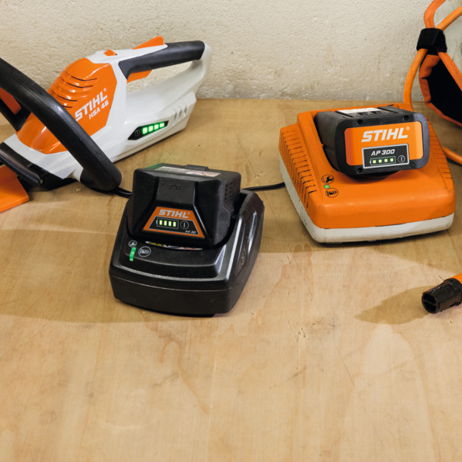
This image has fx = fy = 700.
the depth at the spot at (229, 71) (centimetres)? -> About 95.6 centimetres.
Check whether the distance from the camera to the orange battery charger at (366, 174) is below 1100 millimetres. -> Yes.
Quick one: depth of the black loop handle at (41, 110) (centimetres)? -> About 63.6 centimetres.
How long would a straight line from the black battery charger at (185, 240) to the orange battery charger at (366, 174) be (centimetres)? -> About 19.5 centimetres.
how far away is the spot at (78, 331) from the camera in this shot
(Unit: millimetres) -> About 634 millimetres.
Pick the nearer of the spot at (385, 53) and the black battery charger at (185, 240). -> The black battery charger at (185, 240).
